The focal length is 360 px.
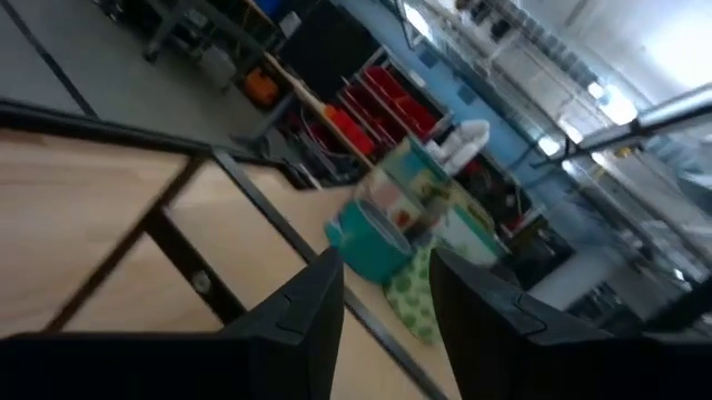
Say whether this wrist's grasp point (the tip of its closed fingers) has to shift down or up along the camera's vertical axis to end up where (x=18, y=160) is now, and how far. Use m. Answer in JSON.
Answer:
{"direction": "up", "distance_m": 0.053}

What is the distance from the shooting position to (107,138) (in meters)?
0.395

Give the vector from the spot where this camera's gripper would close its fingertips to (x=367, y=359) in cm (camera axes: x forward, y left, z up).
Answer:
(5.4, 0.6, -5.2)

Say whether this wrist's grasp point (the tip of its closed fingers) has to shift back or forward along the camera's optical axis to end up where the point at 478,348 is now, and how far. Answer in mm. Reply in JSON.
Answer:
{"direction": "back", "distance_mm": 36}

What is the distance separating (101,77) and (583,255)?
5103mm

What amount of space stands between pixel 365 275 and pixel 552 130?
4624 mm

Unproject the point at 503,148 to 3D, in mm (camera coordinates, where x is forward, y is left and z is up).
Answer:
(4461, -1802, 683)

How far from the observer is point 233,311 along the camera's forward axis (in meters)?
0.136

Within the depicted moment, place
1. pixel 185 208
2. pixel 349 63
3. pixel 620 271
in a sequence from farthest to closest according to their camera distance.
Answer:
pixel 620 271, pixel 349 63, pixel 185 208

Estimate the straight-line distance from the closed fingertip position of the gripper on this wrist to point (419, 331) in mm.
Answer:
160

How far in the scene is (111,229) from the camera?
0.306 meters

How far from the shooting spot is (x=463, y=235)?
0.294 m

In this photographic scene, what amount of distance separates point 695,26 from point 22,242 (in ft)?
11.825

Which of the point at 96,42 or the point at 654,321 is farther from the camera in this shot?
the point at 96,42

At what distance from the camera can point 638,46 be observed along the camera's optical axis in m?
2.934

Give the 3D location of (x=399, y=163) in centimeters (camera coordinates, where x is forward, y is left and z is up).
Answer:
(37.4, -4.3, 4.1)

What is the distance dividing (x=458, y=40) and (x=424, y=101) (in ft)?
3.788

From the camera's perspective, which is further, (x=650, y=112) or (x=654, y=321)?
(x=650, y=112)

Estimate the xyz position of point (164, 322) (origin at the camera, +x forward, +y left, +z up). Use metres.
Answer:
(0.279, 0.152, -0.094)

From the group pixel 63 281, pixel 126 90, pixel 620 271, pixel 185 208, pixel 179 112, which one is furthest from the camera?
pixel 620 271

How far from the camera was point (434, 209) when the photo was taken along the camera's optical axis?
38.2 cm

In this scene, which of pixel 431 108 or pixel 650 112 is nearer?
pixel 650 112

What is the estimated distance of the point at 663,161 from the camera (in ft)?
10.590

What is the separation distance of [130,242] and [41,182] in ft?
0.700

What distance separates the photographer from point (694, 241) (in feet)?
11.423

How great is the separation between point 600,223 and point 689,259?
2.866ft

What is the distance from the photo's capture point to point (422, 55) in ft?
15.417
